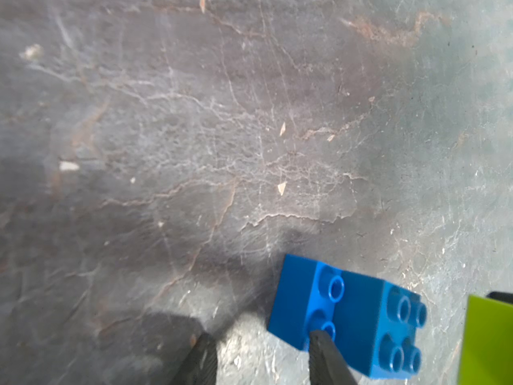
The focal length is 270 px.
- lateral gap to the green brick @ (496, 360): Right 8.0 centimetres.
